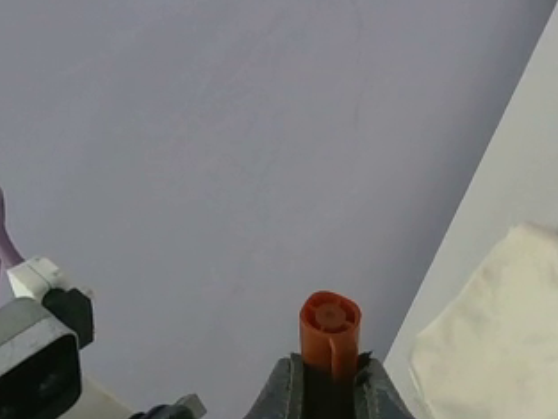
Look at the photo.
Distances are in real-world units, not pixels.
Question: how far is it point 373,106 to point 18,298
Answer: roughly 63.3 centimeters

Question: Order point 175,346 and point 451,343 by distance to the camera: which is closest?
Answer: The closer one is point 451,343.

Question: What is the distance between the camera and point 198,134?
Answer: It's about 75.8 centimeters away.

Question: Who's closer to the camera, point 18,298 or point 373,106?
Answer: Point 18,298 is nearer.

Question: So how far away from us is point 159,113 in this picture?
Answer: Point 159,113 sits about 74.7 centimeters away.

Question: Could you tell me how far apart point 387,350 and point 451,343 really are?
Answer: I get 22.0 centimeters.

